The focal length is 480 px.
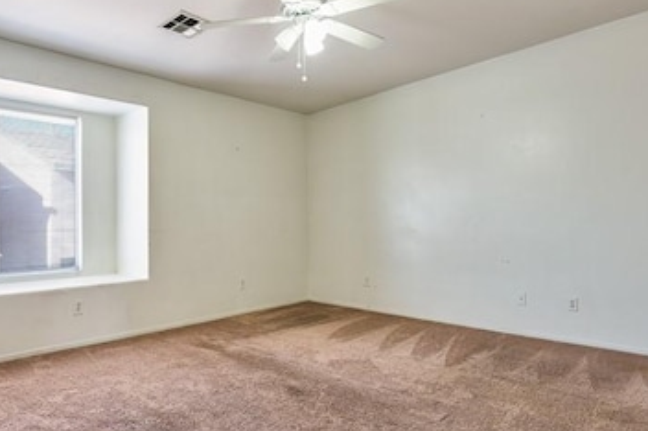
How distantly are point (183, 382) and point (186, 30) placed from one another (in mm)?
2562

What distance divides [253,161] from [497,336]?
318 cm

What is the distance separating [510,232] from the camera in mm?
4762

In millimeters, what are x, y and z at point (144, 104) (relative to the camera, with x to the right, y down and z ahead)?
(-1792, -1098, 4524)

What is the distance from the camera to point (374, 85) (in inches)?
212

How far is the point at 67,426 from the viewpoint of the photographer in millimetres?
2436

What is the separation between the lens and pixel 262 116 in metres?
5.83

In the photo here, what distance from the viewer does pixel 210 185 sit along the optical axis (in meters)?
5.18

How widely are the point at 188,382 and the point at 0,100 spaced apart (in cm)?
308

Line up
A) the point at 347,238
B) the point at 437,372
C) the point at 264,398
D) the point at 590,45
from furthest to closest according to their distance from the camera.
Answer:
the point at 347,238 > the point at 590,45 > the point at 437,372 > the point at 264,398

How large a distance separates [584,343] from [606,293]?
0.46 meters

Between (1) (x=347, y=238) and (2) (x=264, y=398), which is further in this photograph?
(1) (x=347, y=238)

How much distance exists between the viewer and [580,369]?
374cm

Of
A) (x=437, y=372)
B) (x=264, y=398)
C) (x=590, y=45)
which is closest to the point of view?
(x=264, y=398)

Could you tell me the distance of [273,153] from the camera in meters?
5.96

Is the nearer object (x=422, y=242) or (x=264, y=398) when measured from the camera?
(x=264, y=398)

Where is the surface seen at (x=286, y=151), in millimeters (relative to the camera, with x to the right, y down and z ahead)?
(-530, -814, 6145)

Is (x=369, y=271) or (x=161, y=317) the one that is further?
(x=369, y=271)

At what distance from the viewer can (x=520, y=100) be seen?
469 centimetres

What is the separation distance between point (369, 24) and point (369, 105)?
206cm

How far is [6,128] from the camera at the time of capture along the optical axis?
412 centimetres

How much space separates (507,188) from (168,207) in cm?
330

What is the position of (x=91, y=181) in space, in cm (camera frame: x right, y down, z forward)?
(-246, -36, 472)
